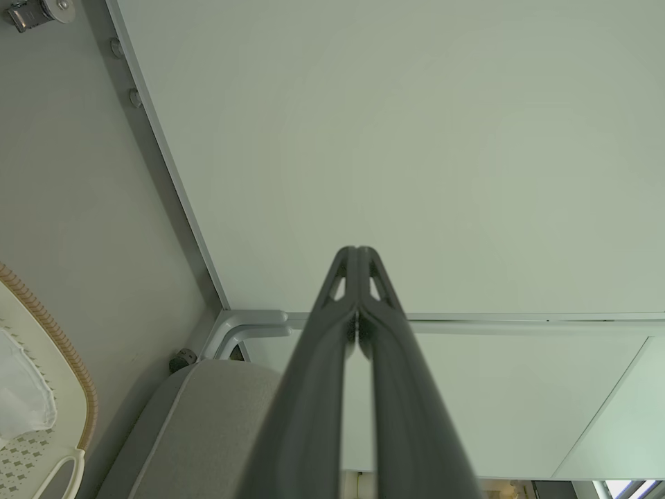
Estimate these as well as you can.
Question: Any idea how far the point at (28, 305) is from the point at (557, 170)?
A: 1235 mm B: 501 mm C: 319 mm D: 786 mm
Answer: D: 786 mm

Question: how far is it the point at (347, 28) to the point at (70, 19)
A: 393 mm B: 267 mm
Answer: A: 393 mm

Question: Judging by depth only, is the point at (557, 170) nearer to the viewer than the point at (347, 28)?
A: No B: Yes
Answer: A: No

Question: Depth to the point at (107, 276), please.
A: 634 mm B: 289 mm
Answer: A: 634 mm

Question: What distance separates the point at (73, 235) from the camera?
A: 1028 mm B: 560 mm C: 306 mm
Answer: B: 560 mm

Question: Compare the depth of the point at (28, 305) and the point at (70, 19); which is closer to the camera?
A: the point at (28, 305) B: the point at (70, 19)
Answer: A: the point at (28, 305)

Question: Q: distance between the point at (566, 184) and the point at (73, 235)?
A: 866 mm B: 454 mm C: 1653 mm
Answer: A: 866 mm

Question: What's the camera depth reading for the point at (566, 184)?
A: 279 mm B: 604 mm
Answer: B: 604 mm

